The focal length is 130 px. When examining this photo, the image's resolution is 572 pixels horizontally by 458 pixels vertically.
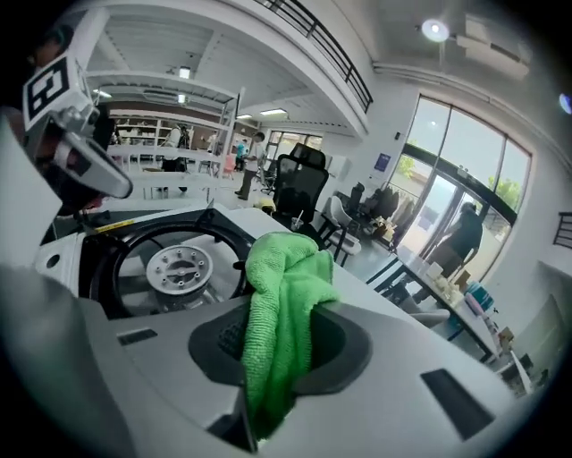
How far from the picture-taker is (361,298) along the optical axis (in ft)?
0.865

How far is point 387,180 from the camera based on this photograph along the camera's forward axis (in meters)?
2.726

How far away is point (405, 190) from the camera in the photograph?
2546 mm

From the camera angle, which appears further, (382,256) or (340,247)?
(382,256)

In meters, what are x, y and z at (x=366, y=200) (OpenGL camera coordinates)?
(2.023, 0.647, -2.987)

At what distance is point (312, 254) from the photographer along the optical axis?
0.390 ft

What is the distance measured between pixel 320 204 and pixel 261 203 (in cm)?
326.1

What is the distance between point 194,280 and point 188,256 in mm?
37

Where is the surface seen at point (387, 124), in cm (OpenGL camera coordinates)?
(264.6, 263.6, -246.0)

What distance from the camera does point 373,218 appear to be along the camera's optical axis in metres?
2.947

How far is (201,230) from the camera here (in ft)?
0.524

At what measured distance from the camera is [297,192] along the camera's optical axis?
1205 mm

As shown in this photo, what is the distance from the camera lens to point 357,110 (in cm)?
216.6

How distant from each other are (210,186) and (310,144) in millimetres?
4144

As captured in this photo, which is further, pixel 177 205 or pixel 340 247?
pixel 177 205

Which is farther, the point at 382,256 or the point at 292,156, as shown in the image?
the point at 382,256

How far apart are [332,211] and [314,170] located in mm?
439

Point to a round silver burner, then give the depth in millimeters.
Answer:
(178,267), 120 millimeters
